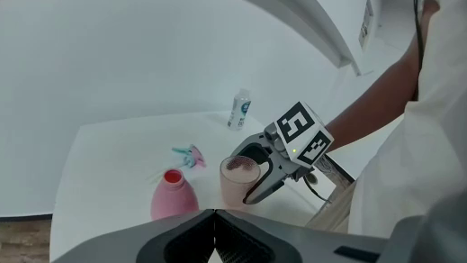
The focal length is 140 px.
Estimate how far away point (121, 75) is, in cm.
43.2
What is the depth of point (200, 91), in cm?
63.4
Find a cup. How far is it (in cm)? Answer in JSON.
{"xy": [240, 172], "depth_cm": 28.8}
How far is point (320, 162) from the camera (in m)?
1.892
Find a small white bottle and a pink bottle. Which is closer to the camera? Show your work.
Small white bottle: at (242, 101), depth ≈ 50.0 cm
Pink bottle: at (174, 195), depth ≈ 15.4 cm
Comparison: 15.4 < 50.0
Closer: pink bottle
